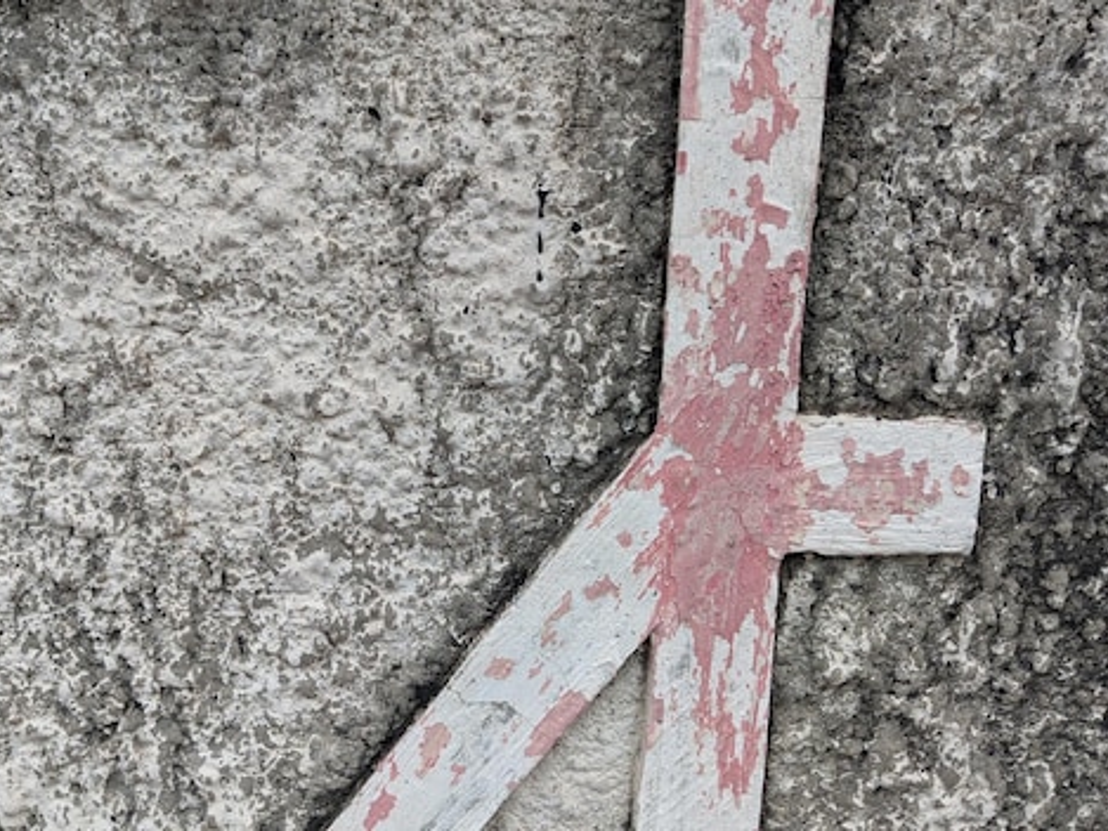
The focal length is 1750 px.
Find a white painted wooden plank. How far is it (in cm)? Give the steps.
Pixel: (891, 485)
Edge pixels: (799, 489), (981, 482)
Apparent span = sqrt((981 - 799)^2 + (489 - 482)^2) = 182 px
Actual span: about 7.0 cm
Depth = focal length * actual span / apparent span = 1750 * 7.0 / 182 = 67.3 cm
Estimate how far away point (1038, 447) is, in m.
0.685
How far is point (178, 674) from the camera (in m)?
0.703
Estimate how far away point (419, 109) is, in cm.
65.3
